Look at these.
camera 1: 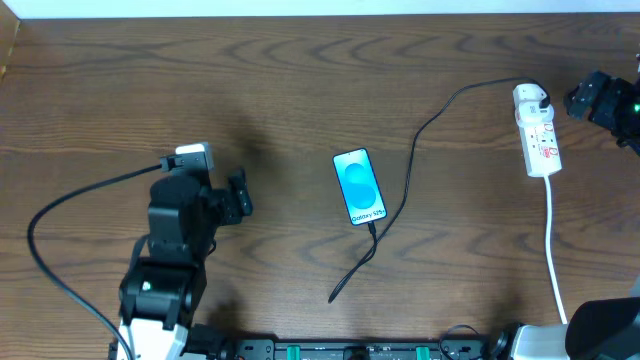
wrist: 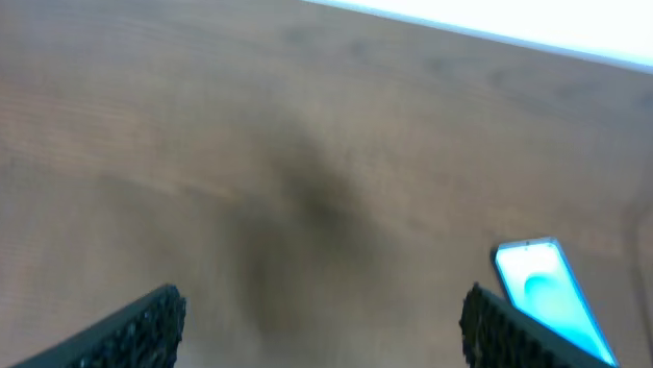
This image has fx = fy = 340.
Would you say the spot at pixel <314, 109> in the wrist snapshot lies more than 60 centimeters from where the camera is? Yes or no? no
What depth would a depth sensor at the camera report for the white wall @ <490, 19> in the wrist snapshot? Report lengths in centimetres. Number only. 51.0
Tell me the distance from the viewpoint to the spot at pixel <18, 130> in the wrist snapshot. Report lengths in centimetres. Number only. 32.8
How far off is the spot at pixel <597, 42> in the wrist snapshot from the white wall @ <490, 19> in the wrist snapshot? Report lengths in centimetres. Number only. 18.0
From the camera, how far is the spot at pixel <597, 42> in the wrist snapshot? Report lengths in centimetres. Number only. 52.7
